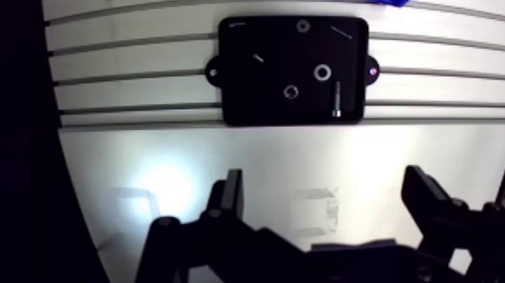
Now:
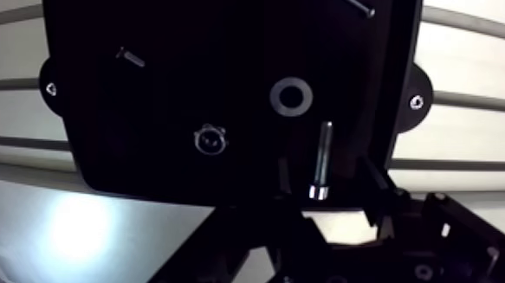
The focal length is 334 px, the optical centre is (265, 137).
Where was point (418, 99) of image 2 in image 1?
[373, 70]
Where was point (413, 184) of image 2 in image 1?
[380, 113]
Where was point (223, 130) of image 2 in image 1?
[296, 87]
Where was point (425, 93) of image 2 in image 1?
[376, 67]
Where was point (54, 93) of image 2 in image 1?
[213, 75]
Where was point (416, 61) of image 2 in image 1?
[369, 54]
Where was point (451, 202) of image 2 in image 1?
on the gripper
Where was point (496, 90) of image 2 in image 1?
[411, 64]
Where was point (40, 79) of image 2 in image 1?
[206, 68]
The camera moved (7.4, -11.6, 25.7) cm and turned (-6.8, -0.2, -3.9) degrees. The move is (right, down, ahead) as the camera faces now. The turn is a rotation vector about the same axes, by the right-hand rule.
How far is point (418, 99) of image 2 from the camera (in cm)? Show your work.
In image 1: (373, 70)
Lens distortion: too large to triangulate
Depth by eye ≈ 17.6 cm
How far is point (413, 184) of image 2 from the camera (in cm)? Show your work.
In image 1: (380, 113)
Lens distortion: too large to triangulate
Depth by eye ≈ 21.9 cm
